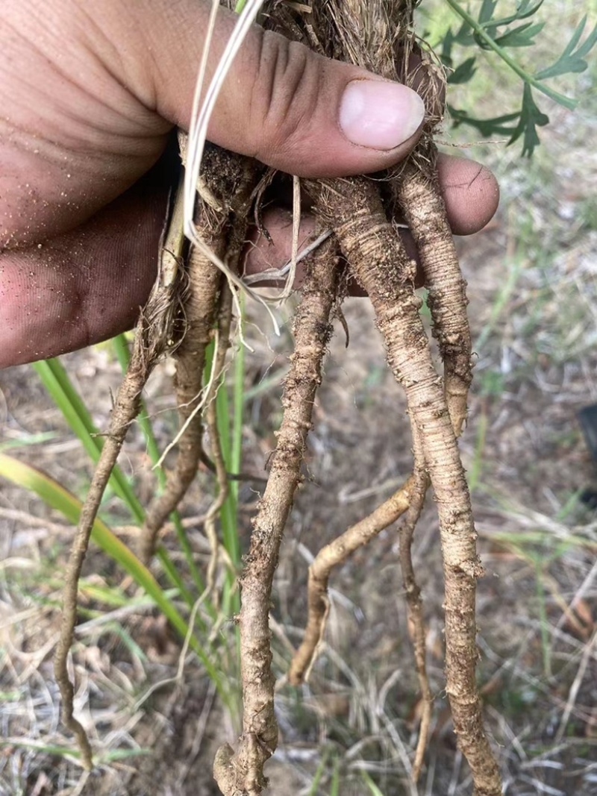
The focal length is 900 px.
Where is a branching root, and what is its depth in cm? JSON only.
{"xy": [326, 568], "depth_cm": 21.1}
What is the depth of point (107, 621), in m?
0.29
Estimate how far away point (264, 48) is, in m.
0.17
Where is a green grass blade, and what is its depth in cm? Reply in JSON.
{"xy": [230, 500], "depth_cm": 25.2}
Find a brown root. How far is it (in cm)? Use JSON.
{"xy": [114, 440], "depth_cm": 20.3}
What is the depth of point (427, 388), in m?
0.18
